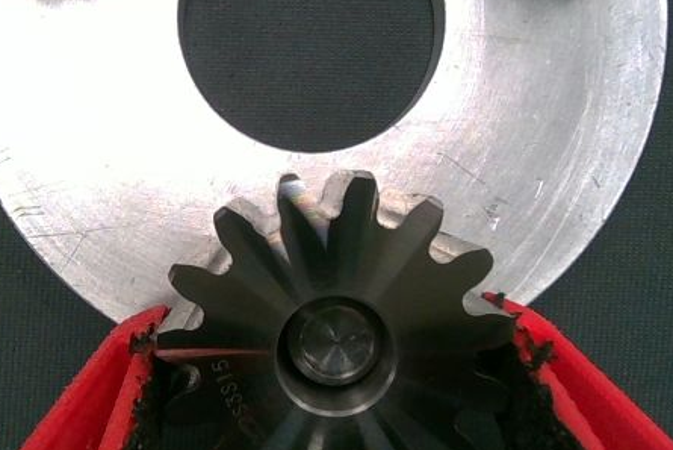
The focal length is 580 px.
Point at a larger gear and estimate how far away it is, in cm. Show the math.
Pixel: (333, 347)
Opposite edges: (167, 324), (475, 369)
Span in pixels = √((475 - 167)² + (369 - 324)²) = 311 px
Actual span ≈ 4.3 cm
Distance = focal length × actual span / span in pixels = 580 × 4.3 / 311 = 8.0 cm
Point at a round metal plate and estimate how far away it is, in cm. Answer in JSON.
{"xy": [111, 164], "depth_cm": 11.0}
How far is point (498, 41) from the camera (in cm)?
11.2
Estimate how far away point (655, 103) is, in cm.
11.2
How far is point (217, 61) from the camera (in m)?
0.116
